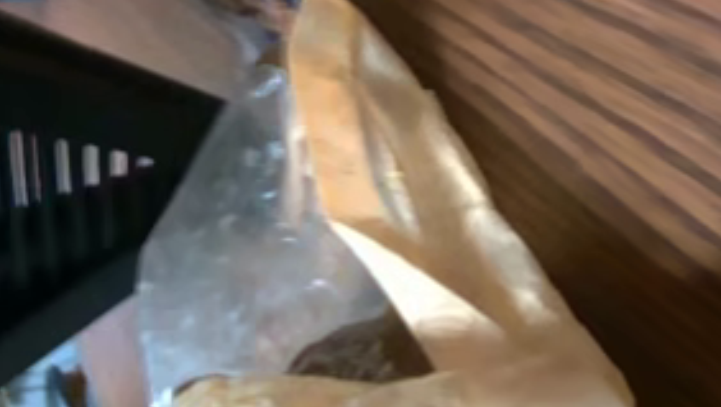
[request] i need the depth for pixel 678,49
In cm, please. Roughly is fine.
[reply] 9 cm
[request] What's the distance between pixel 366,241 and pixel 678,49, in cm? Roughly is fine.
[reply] 4 cm
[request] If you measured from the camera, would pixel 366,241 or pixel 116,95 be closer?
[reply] Pixel 366,241
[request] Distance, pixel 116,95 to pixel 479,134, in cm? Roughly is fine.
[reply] 6 cm
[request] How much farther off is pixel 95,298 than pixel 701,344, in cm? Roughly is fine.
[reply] 5 cm
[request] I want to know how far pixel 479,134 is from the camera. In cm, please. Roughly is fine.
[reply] 13 cm
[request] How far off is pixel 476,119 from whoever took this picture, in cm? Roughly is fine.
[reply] 13 cm
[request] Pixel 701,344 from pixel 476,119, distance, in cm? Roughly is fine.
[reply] 5 cm
